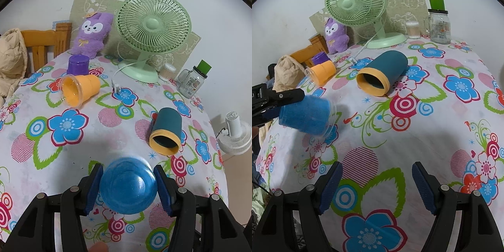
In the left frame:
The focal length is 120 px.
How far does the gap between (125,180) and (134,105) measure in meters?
0.250

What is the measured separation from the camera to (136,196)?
83 millimetres

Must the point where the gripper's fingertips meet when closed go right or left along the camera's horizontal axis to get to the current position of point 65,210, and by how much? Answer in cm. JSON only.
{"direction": "left", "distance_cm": 3.7}

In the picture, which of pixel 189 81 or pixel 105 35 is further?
pixel 189 81

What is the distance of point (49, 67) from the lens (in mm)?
320

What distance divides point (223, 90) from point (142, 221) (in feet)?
2.612

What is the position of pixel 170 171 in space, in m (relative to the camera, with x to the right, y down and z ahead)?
(0.095, 0.096, 0.227)

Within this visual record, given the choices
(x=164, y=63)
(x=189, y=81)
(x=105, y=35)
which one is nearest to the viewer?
(x=105, y=35)

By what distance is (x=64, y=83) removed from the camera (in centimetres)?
22.8

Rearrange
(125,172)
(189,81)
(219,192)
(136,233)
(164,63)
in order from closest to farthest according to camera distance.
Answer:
(125,172), (136,233), (219,192), (189,81), (164,63)

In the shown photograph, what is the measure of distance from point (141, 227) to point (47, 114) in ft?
0.937

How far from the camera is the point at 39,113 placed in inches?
8.32

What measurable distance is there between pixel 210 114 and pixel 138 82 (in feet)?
2.059

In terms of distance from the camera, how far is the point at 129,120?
27.8 centimetres

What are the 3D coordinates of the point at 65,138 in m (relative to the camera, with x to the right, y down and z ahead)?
(-0.113, 0.021, 0.203)

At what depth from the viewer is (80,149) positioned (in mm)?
200

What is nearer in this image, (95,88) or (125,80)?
(95,88)

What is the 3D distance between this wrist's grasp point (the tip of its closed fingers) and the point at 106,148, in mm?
97

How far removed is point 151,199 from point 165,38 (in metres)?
0.366

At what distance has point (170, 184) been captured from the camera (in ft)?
0.258

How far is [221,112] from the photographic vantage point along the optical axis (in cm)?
66.6

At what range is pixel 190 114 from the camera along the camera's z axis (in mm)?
396

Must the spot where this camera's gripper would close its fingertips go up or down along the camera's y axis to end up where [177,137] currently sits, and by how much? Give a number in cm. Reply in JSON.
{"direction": "up", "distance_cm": 2.3}

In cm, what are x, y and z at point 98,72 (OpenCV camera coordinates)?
(-9.3, -17.9, 36.6)

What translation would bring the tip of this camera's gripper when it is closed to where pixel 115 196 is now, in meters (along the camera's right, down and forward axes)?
(-0.009, 0.011, -0.045)

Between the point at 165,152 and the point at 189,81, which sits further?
the point at 189,81

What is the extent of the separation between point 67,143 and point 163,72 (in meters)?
0.474
